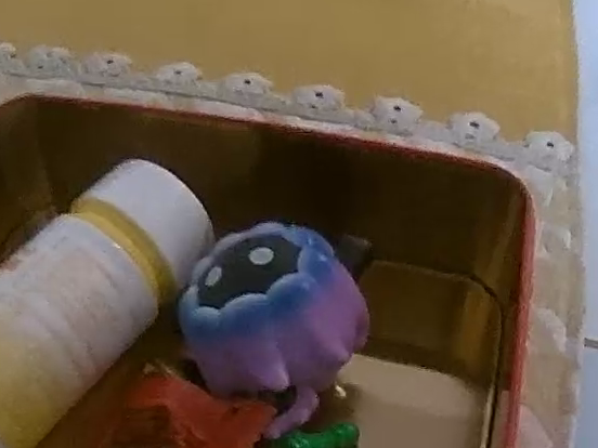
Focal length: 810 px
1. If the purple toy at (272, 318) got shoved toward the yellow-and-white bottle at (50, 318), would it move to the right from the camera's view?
no
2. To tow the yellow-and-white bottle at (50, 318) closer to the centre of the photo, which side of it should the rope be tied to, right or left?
right
